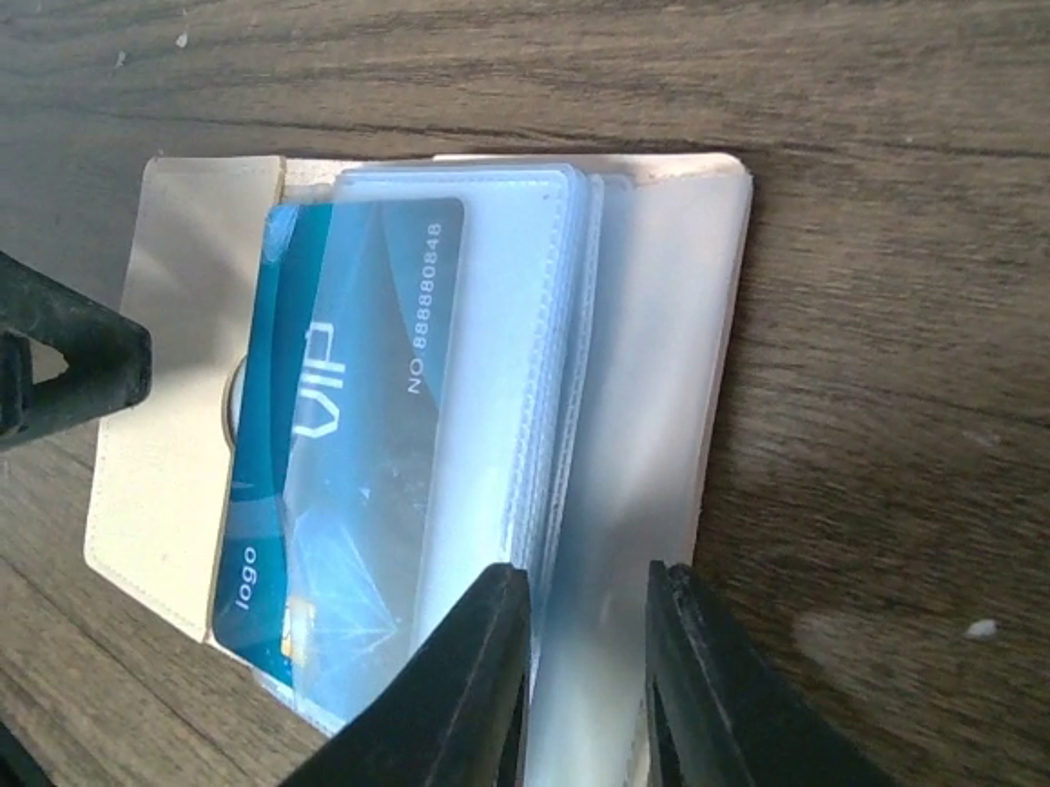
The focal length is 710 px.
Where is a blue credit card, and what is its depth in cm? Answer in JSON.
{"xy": [356, 278], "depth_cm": 12.1}
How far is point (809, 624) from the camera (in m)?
0.090
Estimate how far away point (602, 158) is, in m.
0.112
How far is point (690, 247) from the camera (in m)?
0.094
